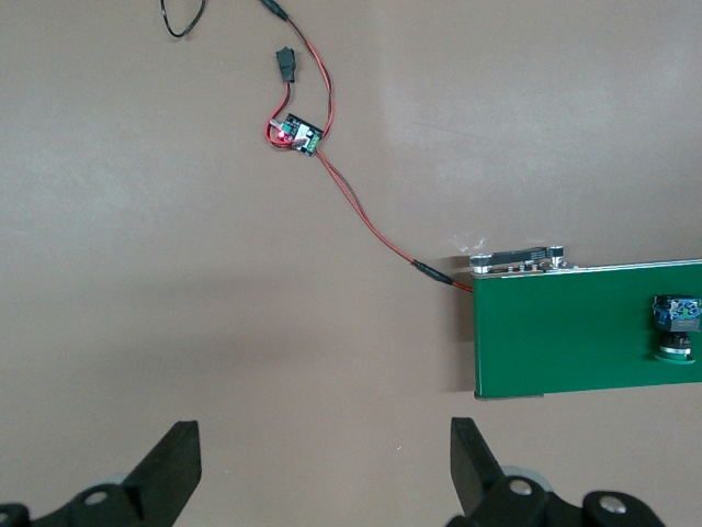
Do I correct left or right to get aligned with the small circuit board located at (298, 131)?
left
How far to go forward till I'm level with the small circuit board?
380 millimeters
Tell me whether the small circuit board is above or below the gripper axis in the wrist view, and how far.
up by 199 millimeters
